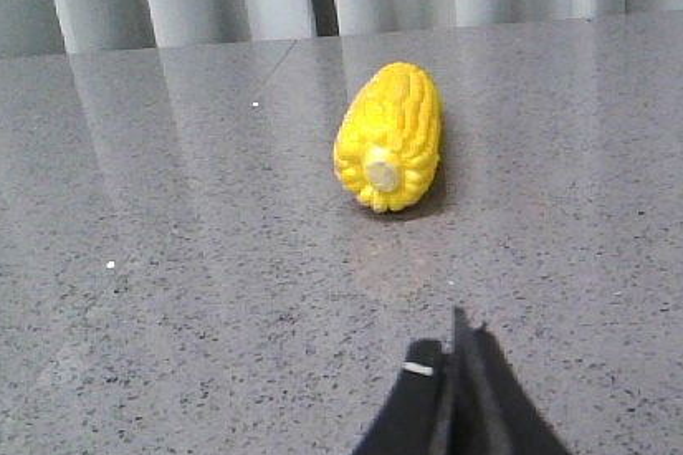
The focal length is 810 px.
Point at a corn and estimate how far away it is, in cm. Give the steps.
Location: (386, 153)
Opposite edges: (338, 136), (439, 136)
Size in the image = 439 - 338 = 101 px
Actual size ≈ 5.1 cm
Distance = focal length · actual size / size in the image = 810 · 5.1 / 101 = 40.9 cm
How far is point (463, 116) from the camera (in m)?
0.524
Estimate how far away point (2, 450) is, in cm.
25.9
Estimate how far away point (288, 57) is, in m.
0.698
